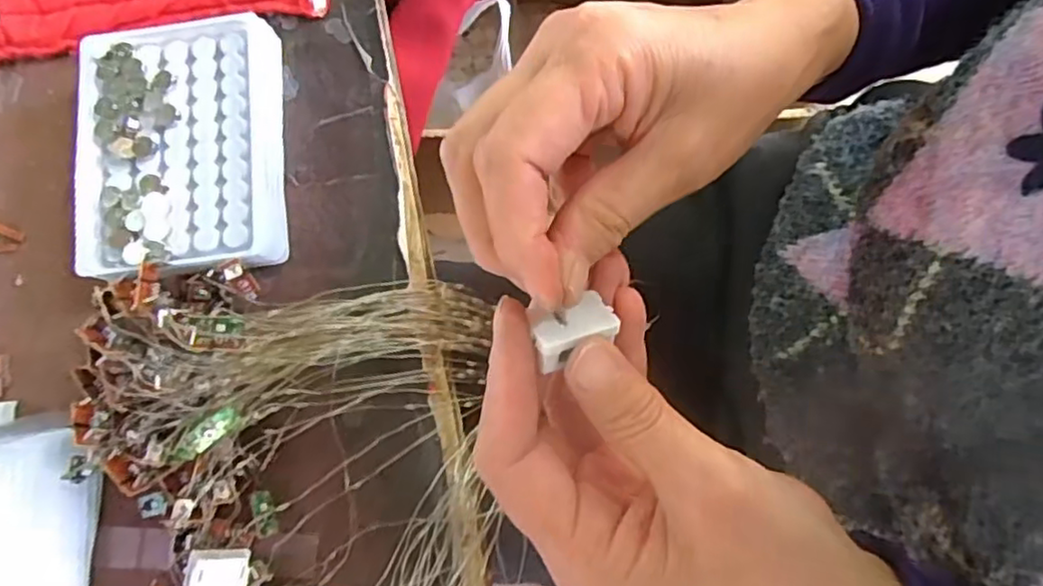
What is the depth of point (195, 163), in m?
0.338
